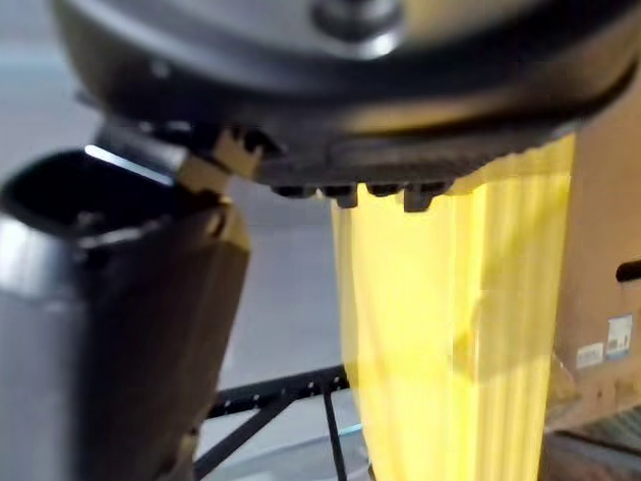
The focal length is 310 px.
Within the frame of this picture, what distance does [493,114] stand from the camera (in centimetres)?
5.3

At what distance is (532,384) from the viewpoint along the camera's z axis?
0.131 metres

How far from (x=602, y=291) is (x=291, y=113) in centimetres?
44.5

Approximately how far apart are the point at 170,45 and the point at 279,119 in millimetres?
18

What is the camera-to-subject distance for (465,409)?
0.461ft

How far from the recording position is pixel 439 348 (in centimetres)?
16.4

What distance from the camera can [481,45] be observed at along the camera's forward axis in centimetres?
4.7

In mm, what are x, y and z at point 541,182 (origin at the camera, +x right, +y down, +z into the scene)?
(84, -22, 115)

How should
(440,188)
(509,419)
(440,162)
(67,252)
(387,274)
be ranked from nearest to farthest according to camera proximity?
1. (67,252)
2. (440,162)
3. (440,188)
4. (509,419)
5. (387,274)

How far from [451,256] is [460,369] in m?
0.053

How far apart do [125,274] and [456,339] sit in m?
0.141

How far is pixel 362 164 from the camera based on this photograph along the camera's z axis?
0.204 ft

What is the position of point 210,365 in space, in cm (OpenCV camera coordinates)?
(-2.3, 2.6, 6.4)

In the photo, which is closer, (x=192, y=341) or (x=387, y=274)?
(x=192, y=341)

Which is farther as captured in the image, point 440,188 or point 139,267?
point 440,188

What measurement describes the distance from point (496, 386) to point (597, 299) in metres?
0.327

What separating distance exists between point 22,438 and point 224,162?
0.056 m

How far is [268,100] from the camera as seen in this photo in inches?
1.96

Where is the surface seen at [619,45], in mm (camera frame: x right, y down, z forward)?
(50, -33, 49)

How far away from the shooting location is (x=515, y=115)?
53 mm

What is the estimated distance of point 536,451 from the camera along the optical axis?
5.41 inches

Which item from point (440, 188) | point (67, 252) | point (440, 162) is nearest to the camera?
point (67, 252)

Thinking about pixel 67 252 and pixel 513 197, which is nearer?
pixel 67 252
